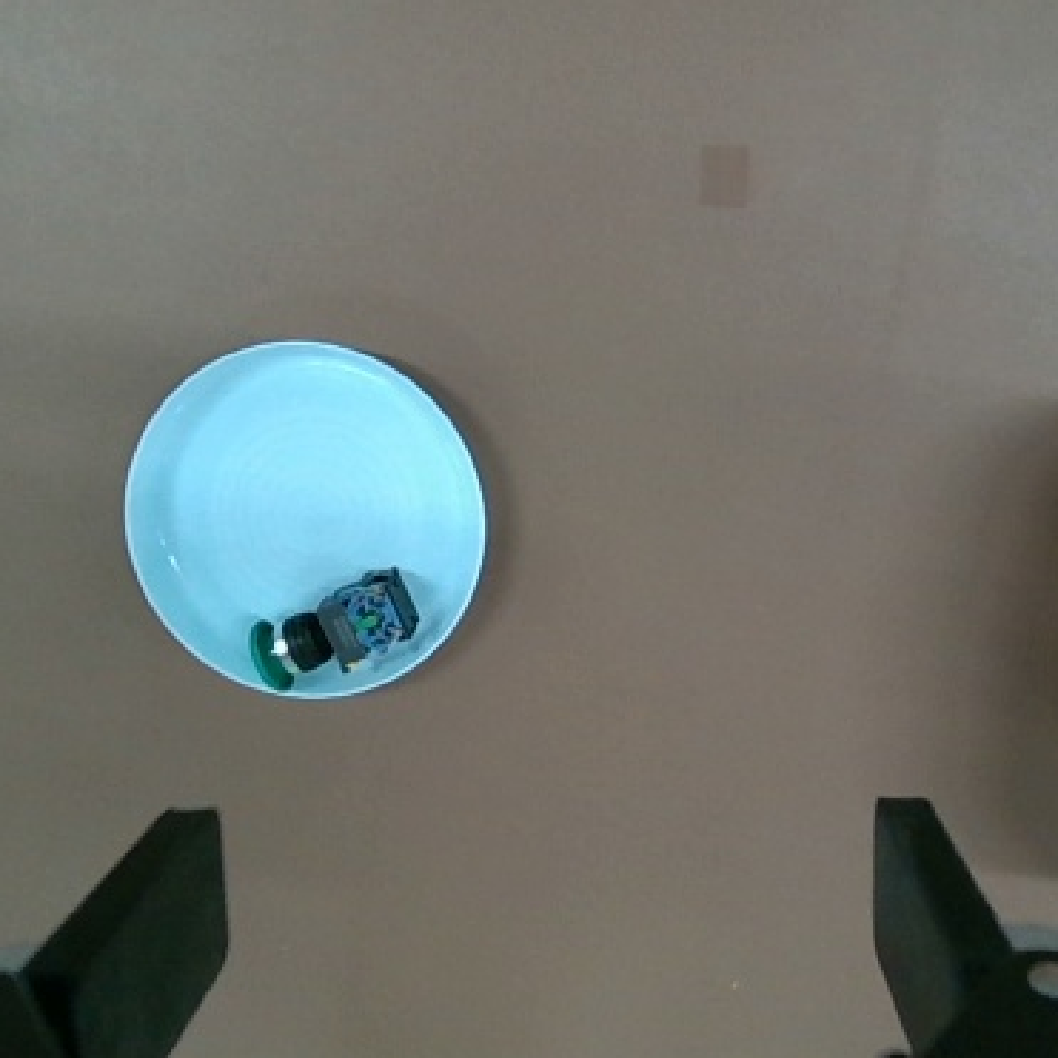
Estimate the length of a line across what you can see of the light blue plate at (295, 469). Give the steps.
Actual size ~ 18.7 cm
Edges: (126, 520), (486, 520)
Size in pixels = 486 - 126 = 360 px
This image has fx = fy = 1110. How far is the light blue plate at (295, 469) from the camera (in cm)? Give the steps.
Depth = focal length * actual size / size in pixels = 1110 * 18.7 / 360 = 57.7 cm
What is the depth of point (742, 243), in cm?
54.6
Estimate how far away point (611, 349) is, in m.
0.56
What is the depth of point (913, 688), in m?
0.57
